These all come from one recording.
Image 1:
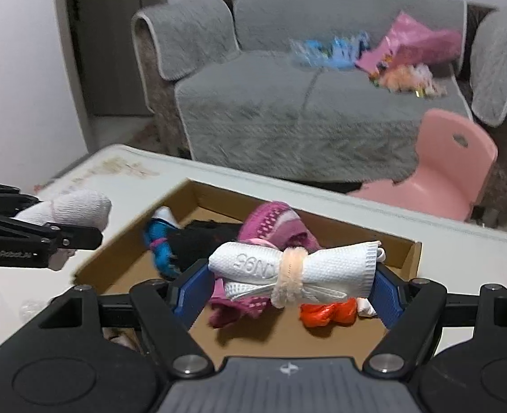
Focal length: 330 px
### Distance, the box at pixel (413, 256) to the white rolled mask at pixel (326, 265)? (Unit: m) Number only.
0.224

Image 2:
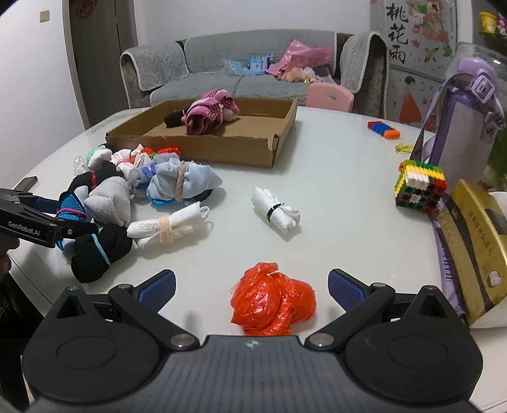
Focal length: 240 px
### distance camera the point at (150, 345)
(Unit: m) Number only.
0.051

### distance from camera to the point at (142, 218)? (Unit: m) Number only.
0.256

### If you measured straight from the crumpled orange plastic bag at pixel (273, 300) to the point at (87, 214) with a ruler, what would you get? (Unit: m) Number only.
0.218

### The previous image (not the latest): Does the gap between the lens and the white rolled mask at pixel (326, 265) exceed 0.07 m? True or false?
true

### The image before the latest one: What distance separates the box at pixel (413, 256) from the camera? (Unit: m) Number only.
0.303

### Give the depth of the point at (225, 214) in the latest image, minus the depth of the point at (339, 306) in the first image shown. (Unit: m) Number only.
-0.042

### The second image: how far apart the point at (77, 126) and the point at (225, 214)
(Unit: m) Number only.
1.746

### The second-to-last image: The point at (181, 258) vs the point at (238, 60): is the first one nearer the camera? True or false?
true

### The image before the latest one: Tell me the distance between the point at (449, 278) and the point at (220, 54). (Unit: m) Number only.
1.513

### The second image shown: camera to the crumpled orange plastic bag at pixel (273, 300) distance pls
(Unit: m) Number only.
0.135

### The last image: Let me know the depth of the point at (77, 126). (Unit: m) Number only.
1.281

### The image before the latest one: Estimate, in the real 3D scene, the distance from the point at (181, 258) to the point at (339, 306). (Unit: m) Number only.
0.156

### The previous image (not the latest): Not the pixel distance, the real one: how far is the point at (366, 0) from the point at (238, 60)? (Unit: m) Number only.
0.686

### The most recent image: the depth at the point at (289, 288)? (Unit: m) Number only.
0.144

